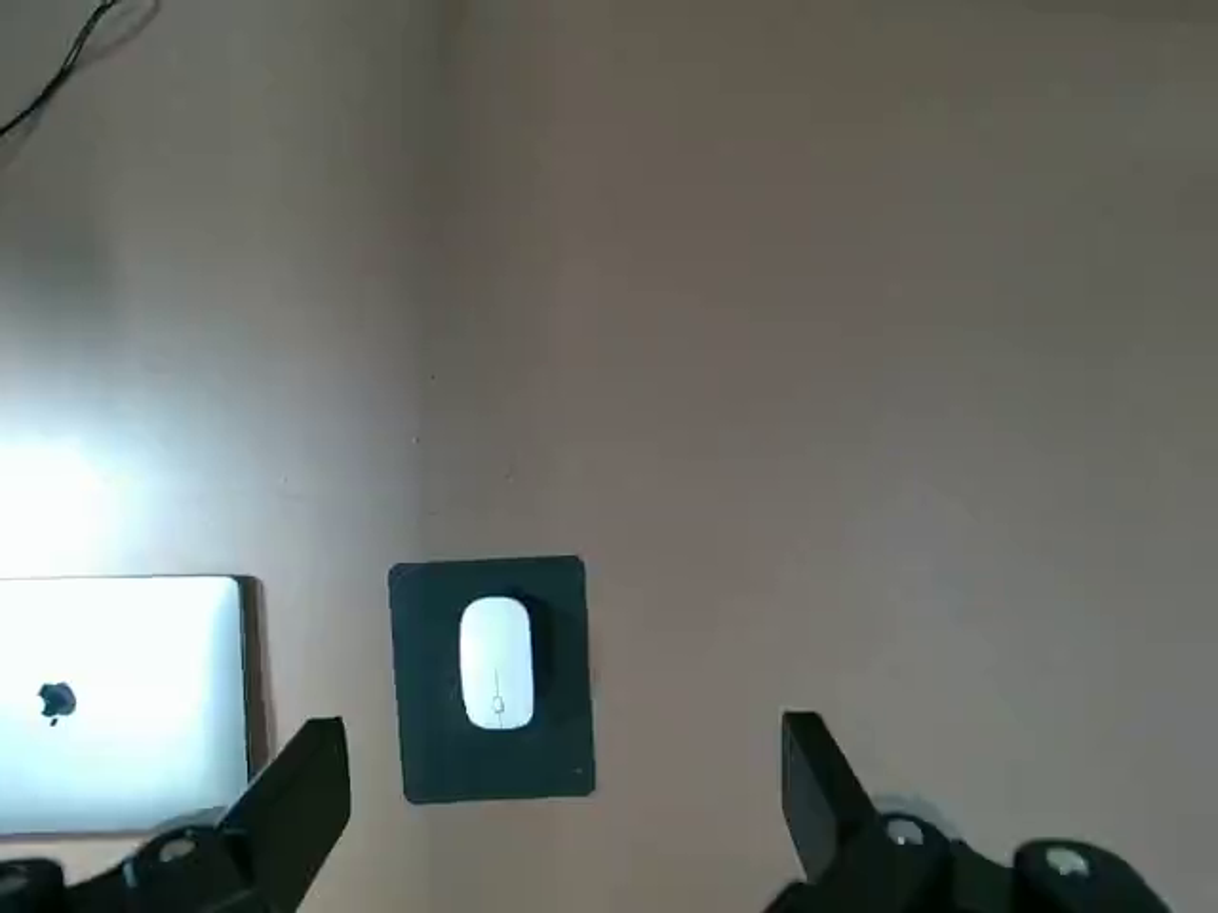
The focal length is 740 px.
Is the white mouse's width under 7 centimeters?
Yes
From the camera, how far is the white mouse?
58.1 centimeters
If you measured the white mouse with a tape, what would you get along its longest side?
10.7 centimeters
